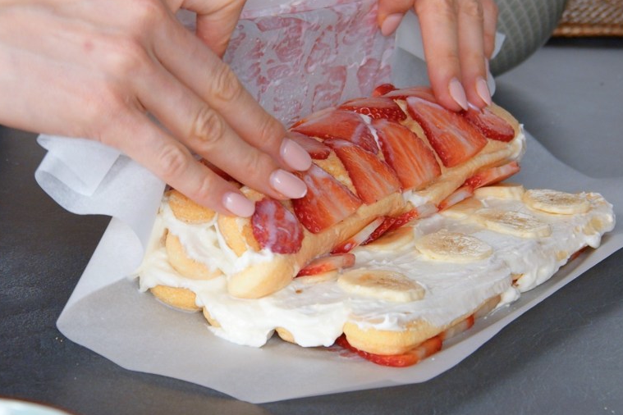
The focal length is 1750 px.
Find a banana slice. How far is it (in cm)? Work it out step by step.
Pixel: (381, 285)
Edge pixels: (337, 278), (424, 292)
Size in the image = √((424 - 337)² + (292 - 278)²) = 88 px
Actual size ≈ 3.9 cm
Depth = focal length × actual size / size in the image = 1750 × 3.9 / 88 = 77.6 cm
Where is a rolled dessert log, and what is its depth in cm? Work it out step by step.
Pixel: (345, 189)
Edge pixels: (156, 292), (514, 117)
Size in the image = √((514 - 156)² + (292 - 117)²) = 398 px
Actual size ≈ 18.8 cm
Depth = focal length × actual size / size in the image = 1750 × 18.8 / 398 = 82.7 cm
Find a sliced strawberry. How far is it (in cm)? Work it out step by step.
Pixel: (400, 357)
Edge pixels: (337, 344), (442, 348)
Size in the image = √((442 - 337)² + (348 - 344)²) = 105 px
Actual size ≈ 4.5 cm
Depth = focal length × actual size / size in the image = 1750 × 4.5 / 105 = 75.0 cm
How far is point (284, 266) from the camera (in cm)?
77.3
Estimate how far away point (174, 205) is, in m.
0.802
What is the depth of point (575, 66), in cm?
115.7
